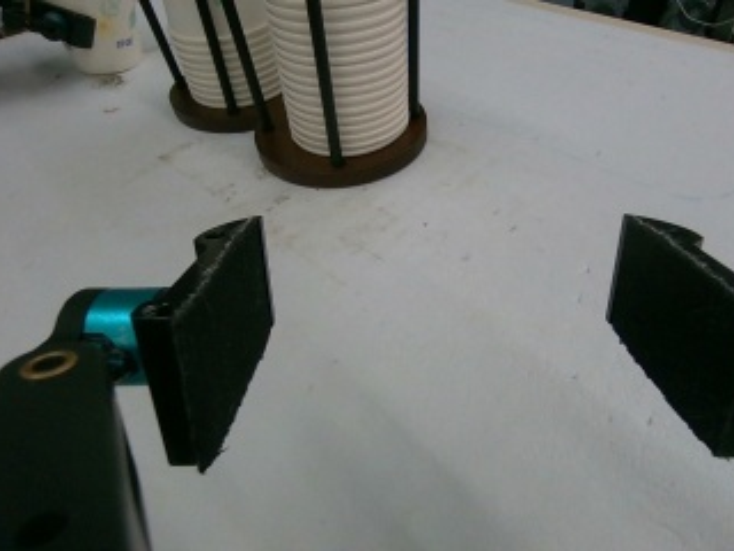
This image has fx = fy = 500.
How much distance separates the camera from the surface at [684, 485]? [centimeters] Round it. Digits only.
15
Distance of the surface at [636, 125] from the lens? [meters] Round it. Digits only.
0.30
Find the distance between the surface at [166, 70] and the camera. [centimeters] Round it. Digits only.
42
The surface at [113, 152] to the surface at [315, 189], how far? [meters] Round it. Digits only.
0.15
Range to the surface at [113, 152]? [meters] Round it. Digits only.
0.33
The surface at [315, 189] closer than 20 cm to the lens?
No
